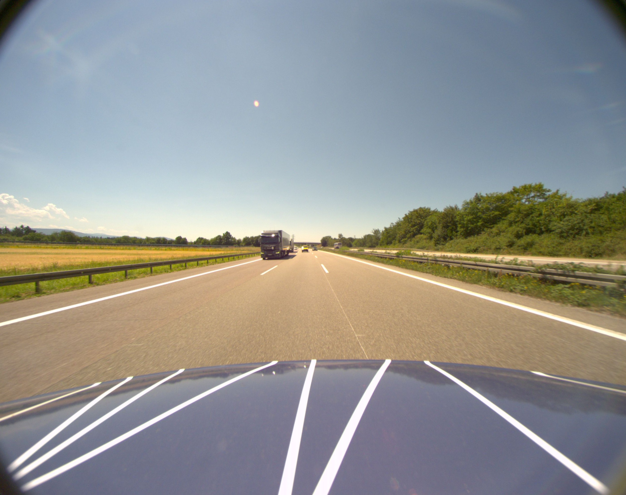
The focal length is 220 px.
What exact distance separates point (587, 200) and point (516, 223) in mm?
7340

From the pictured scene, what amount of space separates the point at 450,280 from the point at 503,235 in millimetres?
35682

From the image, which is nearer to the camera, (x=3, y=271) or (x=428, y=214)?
(x=3, y=271)

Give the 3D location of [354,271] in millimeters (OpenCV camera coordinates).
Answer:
(2495, 1354, 13680)

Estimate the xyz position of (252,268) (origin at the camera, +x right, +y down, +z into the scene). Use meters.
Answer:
(-4.98, 1.48, 17.91)

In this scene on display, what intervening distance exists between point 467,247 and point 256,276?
40.1m

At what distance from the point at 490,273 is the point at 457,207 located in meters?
47.2

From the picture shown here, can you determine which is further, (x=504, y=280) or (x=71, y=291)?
(x=71, y=291)

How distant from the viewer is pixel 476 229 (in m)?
45.1

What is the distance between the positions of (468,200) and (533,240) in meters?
17.8

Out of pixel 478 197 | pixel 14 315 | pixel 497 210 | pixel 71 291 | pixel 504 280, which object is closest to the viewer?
pixel 14 315

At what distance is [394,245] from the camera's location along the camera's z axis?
75204mm

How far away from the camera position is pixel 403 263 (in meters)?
15.2

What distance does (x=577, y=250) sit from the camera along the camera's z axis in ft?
77.2

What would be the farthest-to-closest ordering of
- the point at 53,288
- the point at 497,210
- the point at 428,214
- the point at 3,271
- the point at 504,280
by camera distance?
the point at 428,214 → the point at 497,210 → the point at 3,271 → the point at 53,288 → the point at 504,280

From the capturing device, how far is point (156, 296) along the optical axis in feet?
26.2

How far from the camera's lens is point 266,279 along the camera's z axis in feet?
37.2

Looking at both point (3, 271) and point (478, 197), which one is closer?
point (3, 271)

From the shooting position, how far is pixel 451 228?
47346 mm

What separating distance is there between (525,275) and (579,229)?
29.8 meters

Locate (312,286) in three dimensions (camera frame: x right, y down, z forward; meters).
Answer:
(-0.08, 1.52, 9.13)

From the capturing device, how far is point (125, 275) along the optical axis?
14.5 metres

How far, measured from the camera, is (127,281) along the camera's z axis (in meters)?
11.8
